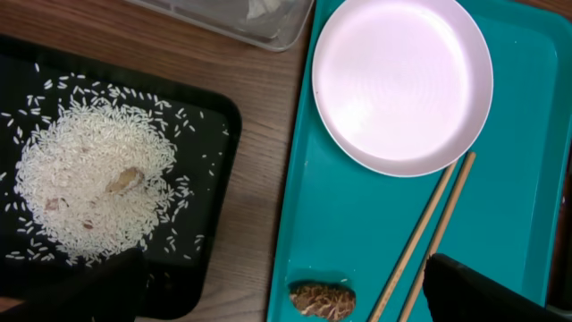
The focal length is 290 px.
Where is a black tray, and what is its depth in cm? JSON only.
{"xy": [175, 283], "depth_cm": 26.4}
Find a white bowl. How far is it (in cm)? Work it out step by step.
Pixel: (402, 68)
Edge pixels: (314, 88), (492, 88)
Span in the image = 492 - 314 = 178 px
Actual span: about 18.2 cm
Depth = focal length * actual span / span in the image = 290 * 18.2 / 178 = 29.7 cm
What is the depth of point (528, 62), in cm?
31.9
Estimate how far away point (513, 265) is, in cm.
32.4
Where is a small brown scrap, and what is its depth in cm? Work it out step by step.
Pixel: (324, 300)
Edge pixels: (291, 299), (355, 305)
Span in the image = sqrt((355 - 291)^2 + (305 - 299)^2) = 64 px
Actual span: about 6.2 cm
Depth = focal length * actual span / span in the image = 290 * 6.2 / 64 = 28.1 cm
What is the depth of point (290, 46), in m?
0.275
